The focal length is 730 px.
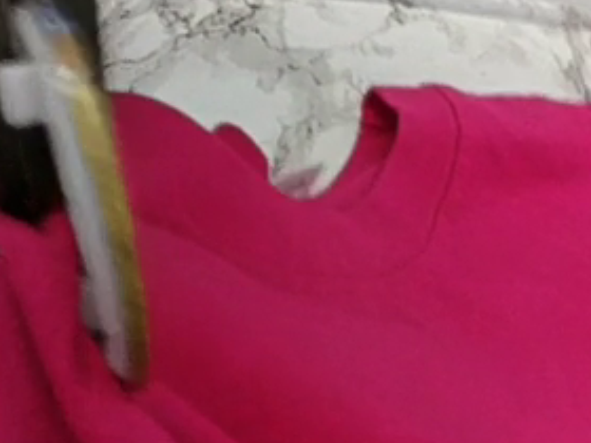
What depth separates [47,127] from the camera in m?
0.071

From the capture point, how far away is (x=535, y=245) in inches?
8.31

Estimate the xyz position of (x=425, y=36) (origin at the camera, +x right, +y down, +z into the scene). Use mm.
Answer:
(58, -84, 321)

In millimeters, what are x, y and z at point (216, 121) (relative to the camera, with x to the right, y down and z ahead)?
(-28, -36, 257)

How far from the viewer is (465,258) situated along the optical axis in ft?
0.670

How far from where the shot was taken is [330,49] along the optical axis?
302mm

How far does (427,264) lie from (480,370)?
0.036 meters

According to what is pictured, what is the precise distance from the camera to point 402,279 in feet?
0.637

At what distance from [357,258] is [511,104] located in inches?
3.84

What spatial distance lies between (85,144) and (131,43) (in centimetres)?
24.7

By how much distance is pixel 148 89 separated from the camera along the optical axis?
27.0 cm

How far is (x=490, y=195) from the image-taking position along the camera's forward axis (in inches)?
8.84

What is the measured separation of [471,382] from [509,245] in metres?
0.053

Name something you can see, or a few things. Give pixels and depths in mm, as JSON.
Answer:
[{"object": "brooch", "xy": [98, 197], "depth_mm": 64}]

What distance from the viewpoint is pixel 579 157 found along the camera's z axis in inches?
9.42
